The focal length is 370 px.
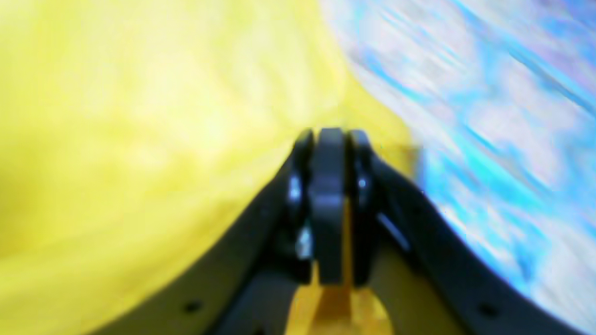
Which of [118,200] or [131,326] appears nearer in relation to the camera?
[131,326]

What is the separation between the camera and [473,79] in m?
0.24

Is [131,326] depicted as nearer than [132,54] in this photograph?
Yes

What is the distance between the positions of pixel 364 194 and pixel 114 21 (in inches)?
9.10

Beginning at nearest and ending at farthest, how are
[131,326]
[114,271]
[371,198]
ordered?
1. [131,326]
2. [371,198]
3. [114,271]

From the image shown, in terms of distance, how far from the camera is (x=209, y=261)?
0.07m

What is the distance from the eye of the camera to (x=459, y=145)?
0.762ft

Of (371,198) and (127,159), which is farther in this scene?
(127,159)

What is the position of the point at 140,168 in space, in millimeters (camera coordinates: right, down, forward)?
(-91, 1, 227)

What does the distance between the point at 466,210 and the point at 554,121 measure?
94 millimetres

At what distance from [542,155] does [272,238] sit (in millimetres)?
231

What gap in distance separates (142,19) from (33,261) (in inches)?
6.21

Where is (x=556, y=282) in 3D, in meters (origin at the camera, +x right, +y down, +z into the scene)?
(0.162, 0.072, 0.211)

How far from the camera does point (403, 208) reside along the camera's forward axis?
0.258 feet

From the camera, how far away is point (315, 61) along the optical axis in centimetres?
24.6

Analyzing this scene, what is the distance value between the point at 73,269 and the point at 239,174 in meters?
0.10

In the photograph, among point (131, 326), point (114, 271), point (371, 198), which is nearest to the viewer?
point (131, 326)

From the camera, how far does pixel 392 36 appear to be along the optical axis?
0.825 ft

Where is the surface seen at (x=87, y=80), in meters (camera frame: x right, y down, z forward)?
(-0.128, -0.053, 0.241)

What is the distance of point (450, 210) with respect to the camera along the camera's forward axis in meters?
0.22

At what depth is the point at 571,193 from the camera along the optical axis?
22.4 cm

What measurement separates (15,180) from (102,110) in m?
0.06

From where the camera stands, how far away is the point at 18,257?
21.5 centimetres
